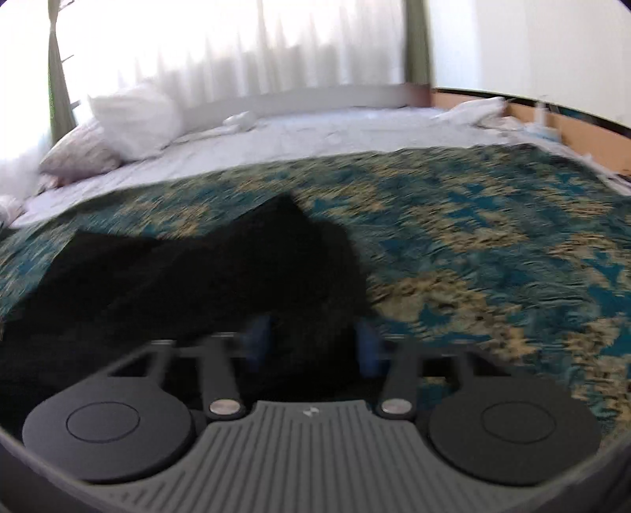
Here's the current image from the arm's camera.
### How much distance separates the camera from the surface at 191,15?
The surface at 191,15 has a depth from the camera of 1.130 meters.

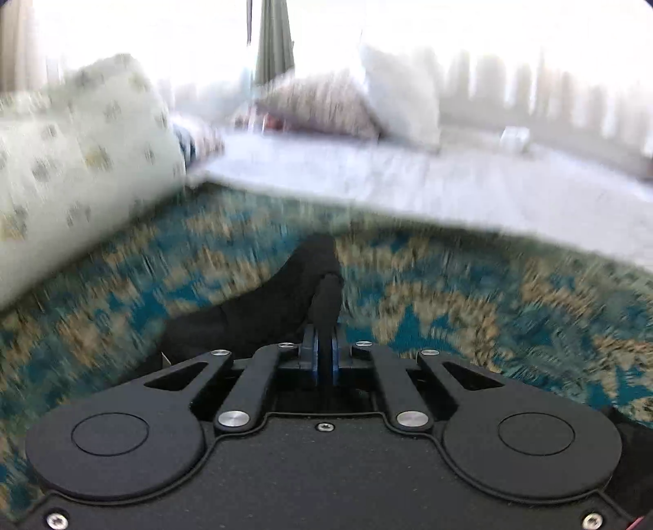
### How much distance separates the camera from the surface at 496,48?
The surface at 496,48 has a depth from the camera of 0.964 meters.

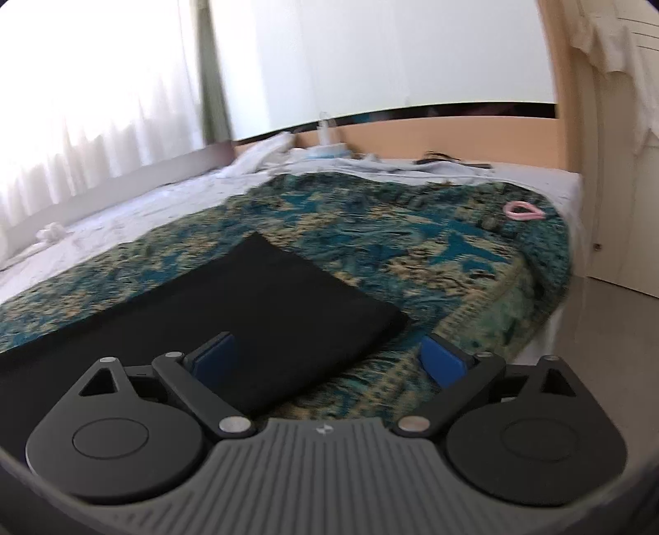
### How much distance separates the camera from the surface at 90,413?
The surface at 90,413 has a depth from the camera of 0.048 meters.

